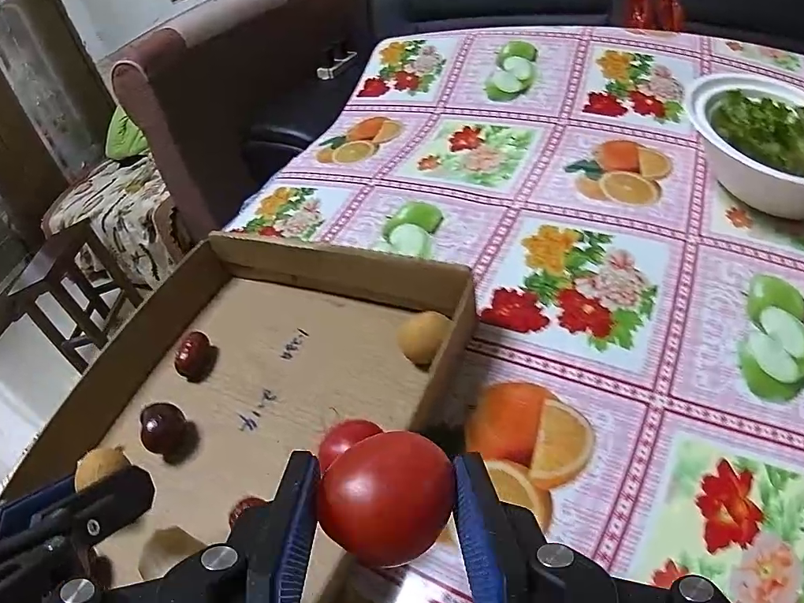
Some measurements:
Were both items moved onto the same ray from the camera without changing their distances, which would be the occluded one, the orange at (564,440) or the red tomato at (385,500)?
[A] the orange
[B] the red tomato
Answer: A
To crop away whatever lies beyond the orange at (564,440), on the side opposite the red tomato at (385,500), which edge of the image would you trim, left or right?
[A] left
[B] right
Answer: B
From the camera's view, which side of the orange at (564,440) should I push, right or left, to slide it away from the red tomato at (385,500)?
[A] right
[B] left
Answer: B
